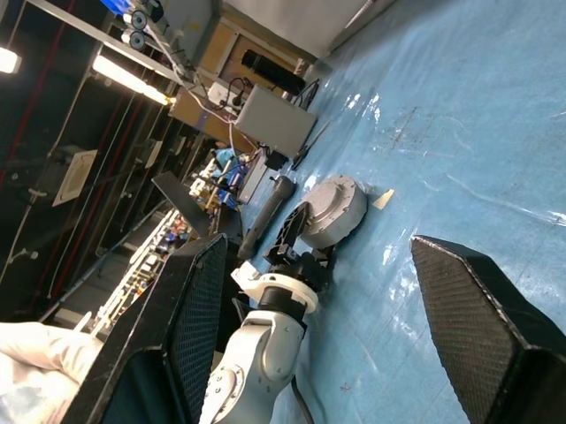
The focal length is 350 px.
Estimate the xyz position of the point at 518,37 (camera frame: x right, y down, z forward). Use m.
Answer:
(0.196, -0.143, 0.278)

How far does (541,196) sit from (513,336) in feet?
0.580

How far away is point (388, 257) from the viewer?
30.7cm

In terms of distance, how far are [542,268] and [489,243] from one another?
0.039 meters

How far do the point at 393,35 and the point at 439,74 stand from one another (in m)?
0.261

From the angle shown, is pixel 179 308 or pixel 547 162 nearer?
pixel 179 308

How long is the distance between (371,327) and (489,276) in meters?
0.230

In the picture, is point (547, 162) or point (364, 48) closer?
point (547, 162)

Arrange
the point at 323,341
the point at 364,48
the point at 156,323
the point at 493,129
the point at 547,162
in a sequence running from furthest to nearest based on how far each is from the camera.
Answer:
the point at 364,48, the point at 323,341, the point at 493,129, the point at 547,162, the point at 156,323

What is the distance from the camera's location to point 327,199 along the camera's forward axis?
1.262ft

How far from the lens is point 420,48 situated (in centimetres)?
45.2

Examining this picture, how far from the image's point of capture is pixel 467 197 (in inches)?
9.88

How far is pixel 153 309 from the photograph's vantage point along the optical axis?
0.066m

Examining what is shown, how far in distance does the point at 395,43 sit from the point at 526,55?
33.2 cm

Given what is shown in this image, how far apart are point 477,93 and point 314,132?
50.4 cm

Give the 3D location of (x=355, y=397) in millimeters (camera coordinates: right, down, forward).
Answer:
(59, 142, 266)

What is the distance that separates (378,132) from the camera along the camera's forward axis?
45.4 cm

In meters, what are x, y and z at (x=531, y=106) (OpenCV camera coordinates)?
(0.173, -0.073, 0.233)

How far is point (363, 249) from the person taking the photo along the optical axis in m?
0.355

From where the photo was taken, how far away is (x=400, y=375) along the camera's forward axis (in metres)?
0.233

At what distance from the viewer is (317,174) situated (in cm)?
62.6

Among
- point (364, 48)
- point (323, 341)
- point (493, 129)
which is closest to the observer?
point (493, 129)
